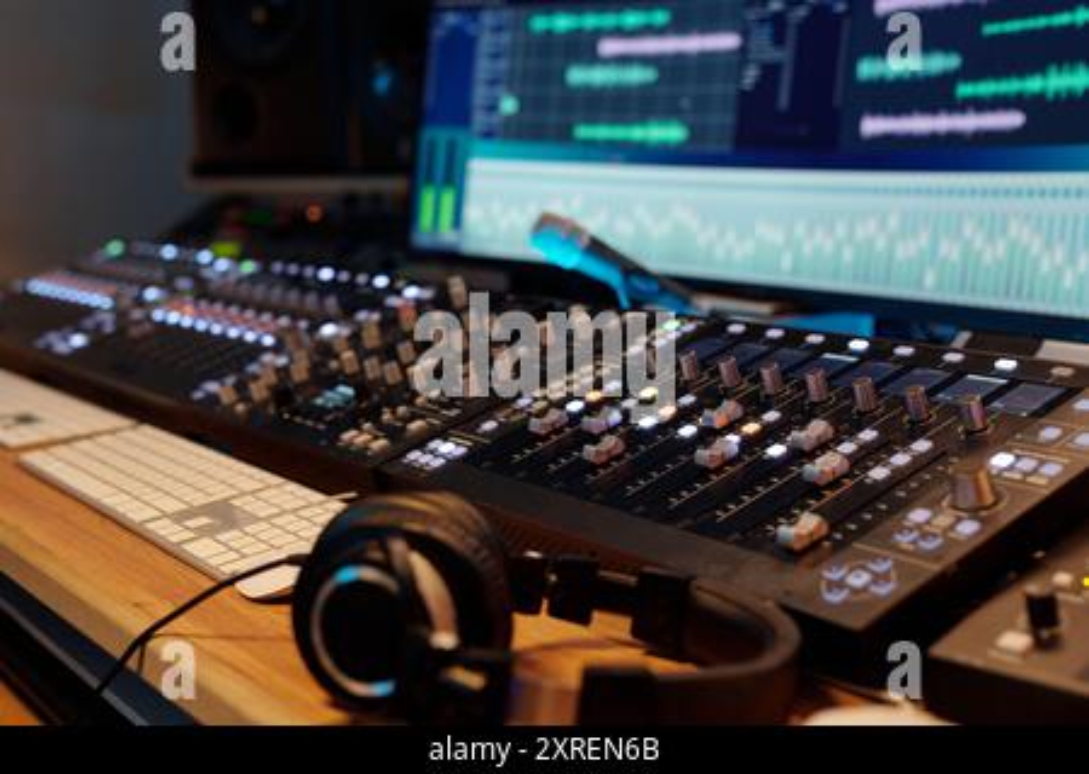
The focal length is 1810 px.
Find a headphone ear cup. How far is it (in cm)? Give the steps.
Position in the image: (456, 559)
Edges: (410, 497), (511, 634)
Apparent size = sqrt((511 - 410)^2 + (634 - 497)^2) = 170 px
Physical size ≈ 7.3 cm
Depth = focal length * physical size / apparent size = 1810 * 7.3 / 170 = 77.7 cm
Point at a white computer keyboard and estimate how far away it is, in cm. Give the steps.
Position in the image: (187, 497)
Edges: (22, 455), (318, 533)
Apparent size = sqrt((318 - 22)^2 + (533 - 455)^2) = 306 px
Physical size ≈ 17.3 cm
Depth = focal length * physical size / apparent size = 1810 * 17.3 / 306 = 102.3 cm
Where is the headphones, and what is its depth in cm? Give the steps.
Position in the image: (463, 601)
Edges: (298, 591), (792, 668)
Apparent size = sqrt((792 - 298)^2 + (668 - 591)^2) = 500 px
Physical size ≈ 21.3 cm
Depth = focal length * physical size / apparent size = 1810 * 21.3 / 500 = 77.1 cm
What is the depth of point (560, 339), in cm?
111.2
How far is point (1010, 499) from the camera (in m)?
0.85
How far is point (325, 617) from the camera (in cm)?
78.3
